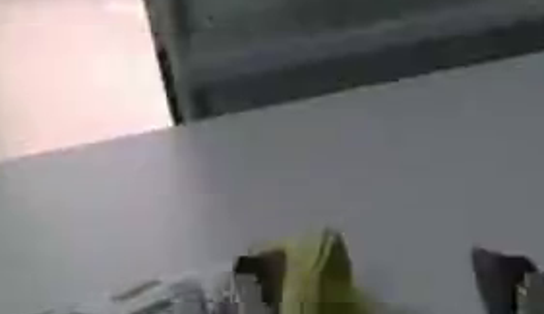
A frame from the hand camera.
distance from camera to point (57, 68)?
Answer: From where the picture was taken, point (57, 68) is about 1.75 m away.
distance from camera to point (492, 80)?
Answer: From where the picture was taken, point (492, 80) is about 0.58 m away.
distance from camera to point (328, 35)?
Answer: From where the picture was taken, point (328, 35) is about 1.16 m away.
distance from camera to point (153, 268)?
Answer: From where the picture was taken, point (153, 268) is about 0.38 m away.
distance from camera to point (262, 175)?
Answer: From where the picture was taken, point (262, 175) is about 0.48 m away.
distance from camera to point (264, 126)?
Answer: From where the picture was taken, point (264, 126) is about 0.58 m away.
